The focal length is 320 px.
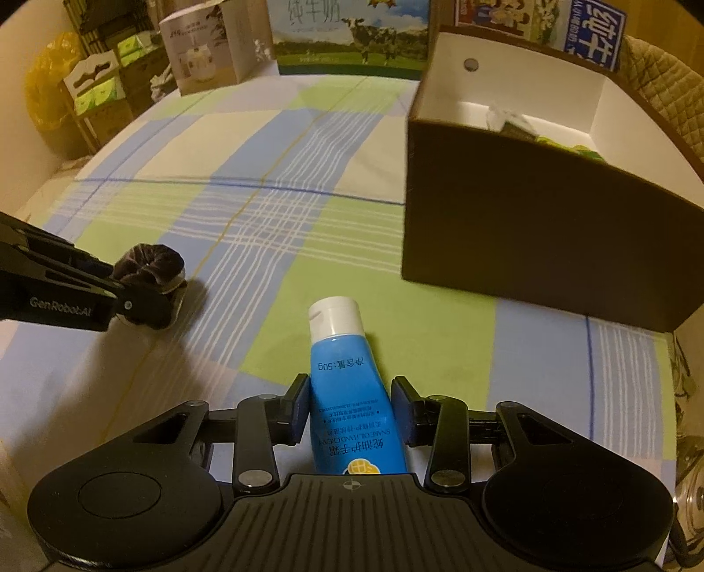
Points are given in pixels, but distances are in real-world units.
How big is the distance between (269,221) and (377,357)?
0.15m

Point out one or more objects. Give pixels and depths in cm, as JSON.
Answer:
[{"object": "blue hand cream tube", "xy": [347, 387], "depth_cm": 13.1}, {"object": "brown open box", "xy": [528, 246], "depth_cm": 16.5}]

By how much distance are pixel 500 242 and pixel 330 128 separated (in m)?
0.28

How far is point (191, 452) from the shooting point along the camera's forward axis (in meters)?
0.06

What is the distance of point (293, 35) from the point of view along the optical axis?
0.42 m

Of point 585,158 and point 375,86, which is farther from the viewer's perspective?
point 375,86

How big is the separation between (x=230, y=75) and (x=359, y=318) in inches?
23.17

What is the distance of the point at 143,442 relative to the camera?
66mm

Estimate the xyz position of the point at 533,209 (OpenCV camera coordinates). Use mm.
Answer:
(92, -49, 144)

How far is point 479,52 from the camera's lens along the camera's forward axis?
0.31 metres

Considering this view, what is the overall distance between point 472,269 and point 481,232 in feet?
0.11

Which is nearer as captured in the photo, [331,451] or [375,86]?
[331,451]

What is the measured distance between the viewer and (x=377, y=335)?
20.2 cm

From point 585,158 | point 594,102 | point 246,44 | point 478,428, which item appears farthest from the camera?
point 246,44

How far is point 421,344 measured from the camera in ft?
0.64

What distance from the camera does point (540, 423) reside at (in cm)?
7.5

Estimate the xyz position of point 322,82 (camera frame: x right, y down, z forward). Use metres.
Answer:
(-0.048, -0.364, 0.450)

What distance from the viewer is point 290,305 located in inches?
8.62
